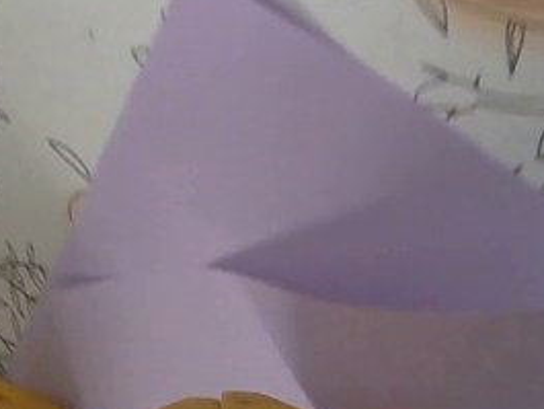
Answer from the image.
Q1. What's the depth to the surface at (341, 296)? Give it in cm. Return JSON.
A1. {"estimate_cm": 11.0}

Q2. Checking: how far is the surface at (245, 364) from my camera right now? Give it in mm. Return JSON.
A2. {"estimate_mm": 121}

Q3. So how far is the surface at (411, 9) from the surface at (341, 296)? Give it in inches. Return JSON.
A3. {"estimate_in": 1.5}

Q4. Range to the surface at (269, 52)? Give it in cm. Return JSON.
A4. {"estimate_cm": 10.8}

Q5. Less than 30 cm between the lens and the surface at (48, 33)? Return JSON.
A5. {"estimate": true}

